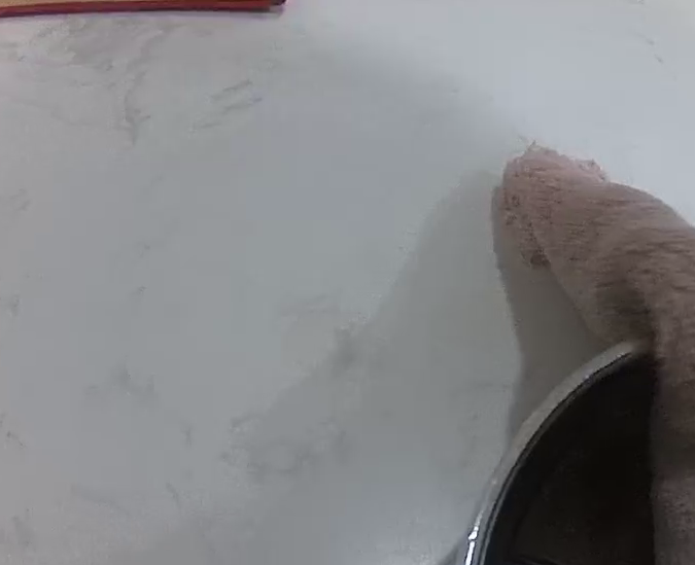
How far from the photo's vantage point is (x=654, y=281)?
146 mm

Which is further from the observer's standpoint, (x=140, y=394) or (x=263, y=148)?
(x=263, y=148)

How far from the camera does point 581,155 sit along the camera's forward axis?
255mm

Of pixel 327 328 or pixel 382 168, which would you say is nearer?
pixel 327 328

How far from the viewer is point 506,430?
19.4 cm

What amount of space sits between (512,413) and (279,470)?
0.063 metres

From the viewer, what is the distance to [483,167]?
0.812ft

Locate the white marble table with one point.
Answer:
[97, 326]

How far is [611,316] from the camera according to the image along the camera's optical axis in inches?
6.24

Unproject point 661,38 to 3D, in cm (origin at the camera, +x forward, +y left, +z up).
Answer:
(30.5, -13.0, 11.1)

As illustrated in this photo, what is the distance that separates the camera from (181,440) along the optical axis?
0.616 ft

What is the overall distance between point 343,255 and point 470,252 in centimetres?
3.8

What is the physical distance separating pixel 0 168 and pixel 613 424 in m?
0.205

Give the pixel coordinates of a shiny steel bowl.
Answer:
[562,452]

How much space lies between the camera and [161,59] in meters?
0.268

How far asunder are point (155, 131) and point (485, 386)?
0.136 metres

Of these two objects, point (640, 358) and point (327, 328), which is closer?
point (640, 358)

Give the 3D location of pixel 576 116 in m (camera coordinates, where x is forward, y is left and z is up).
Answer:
(0.267, -0.080, 0.062)

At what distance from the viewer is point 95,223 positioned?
0.225 metres
